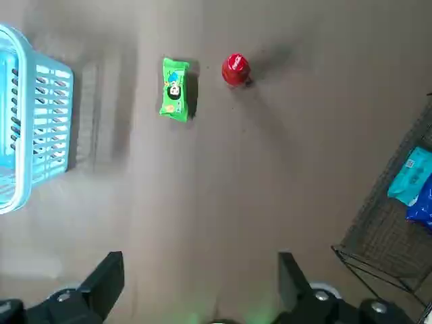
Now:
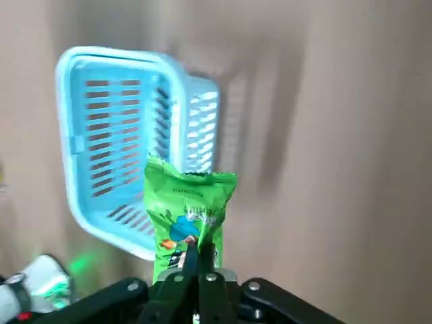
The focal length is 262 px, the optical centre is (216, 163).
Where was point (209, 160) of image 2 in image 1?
[65, 133]
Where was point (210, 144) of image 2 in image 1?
[65, 118]
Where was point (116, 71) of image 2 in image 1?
out of view
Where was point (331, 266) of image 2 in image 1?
[172, 217]
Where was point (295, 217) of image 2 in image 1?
[142, 179]
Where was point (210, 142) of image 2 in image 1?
[64, 116]
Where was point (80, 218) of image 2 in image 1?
out of view
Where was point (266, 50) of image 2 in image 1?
[111, 45]
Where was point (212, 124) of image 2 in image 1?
[66, 100]
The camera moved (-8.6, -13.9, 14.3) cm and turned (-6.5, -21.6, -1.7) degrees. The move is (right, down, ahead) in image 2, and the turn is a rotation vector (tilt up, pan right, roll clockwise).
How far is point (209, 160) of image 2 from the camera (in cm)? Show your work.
Match in image 1: (65, 133)
Lens distortion: small
With the camera's turn undone = (65, 133) rotated by (6.5, 21.6, 1.7) degrees = (177, 105)
Disparity in y = 105 − 160 = -55 px
Pixels from centre = 105 − 163 = -58 px
Depth = (focal length × move down − pixels from centre × move ahead) ÷ disparity = (262 × (-13.9) − (-58) × 14.3) ÷ (-55) = (-3641.8 − (-829.4)) ÷ (-55) = -2812.4 ÷ (-55) = 51.1 cm
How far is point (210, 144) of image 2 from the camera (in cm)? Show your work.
Match in image 1: (65, 118)
Lens distortion: small
With the camera's turn undone = (65, 118) rotated by (6.5, 21.6, 1.7) degrees = (177, 91)
Disparity in y = 91 − 144 = -53 px
Pixels from centre = 91 − 163 = -72 px
Depth = (focal length × move down − pixels from centre × move ahead) ÷ disparity = (262 × (-13.9) − (-72) × 14.3) ÷ (-53) = (-3641.8 − (-1029.6)) ÷ (-53) = -2612.2 ÷ (-53) = 49.3 cm
